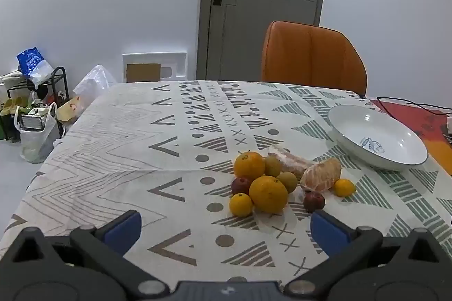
Q1. Which side should I shove the plate at pixel [371, 134] from, right or left, so it slides out of the frame across the closer side edge?
(A) left
(B) right
A1. A

Q2. If the plate at pixel [371, 134] were knocked straight sideways toward the closer of the photo's left and right edges, which edge would it head for, right or left?
(A) right
(B) left
A2. A

